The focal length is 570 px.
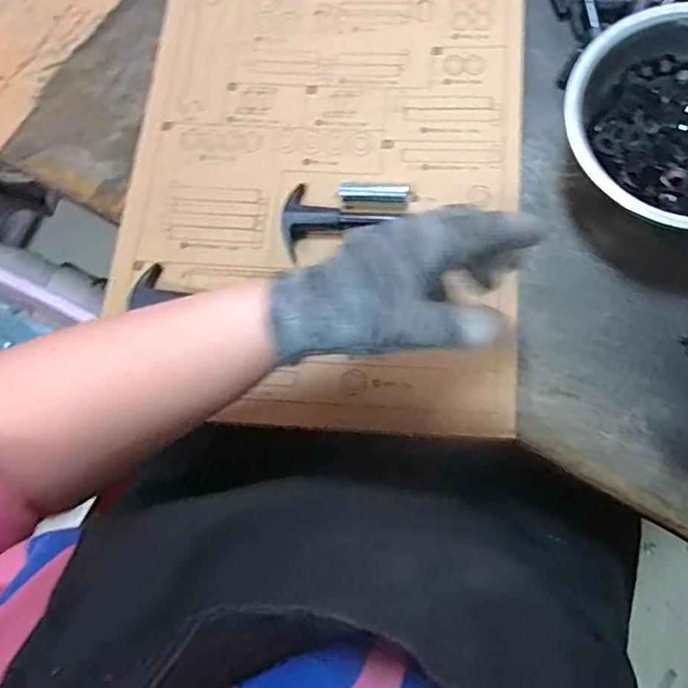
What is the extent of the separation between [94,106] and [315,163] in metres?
0.206

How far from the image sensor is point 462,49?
16.87 inches

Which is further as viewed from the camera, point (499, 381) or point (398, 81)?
point (398, 81)

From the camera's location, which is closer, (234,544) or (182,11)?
(234,544)

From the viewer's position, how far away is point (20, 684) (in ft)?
0.624

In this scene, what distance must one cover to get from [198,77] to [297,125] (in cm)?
9.6

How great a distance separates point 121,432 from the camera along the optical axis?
0.989ft

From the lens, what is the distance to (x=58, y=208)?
1.405 meters

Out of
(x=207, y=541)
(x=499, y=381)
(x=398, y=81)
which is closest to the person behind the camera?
(x=207, y=541)

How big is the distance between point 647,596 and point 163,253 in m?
1.014

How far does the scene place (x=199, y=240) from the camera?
1.488 feet

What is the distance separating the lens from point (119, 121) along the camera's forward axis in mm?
490

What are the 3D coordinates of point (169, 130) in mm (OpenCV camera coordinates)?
(-137, -176, 469)

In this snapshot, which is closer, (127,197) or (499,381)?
(499,381)

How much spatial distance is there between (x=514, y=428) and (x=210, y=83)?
1.193ft

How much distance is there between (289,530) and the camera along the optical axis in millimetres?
282

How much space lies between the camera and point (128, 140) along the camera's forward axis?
1.594ft

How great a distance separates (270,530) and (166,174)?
0.307m

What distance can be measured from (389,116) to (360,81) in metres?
0.042

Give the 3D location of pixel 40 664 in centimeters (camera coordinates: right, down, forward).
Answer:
(-8.5, 9.0, 19.8)

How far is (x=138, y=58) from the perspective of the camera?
0.503m

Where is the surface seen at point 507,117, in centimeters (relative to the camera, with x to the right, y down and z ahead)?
(12.7, -17.8, 41.2)

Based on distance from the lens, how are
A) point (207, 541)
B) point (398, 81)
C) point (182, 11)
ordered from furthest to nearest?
point (182, 11) > point (398, 81) > point (207, 541)
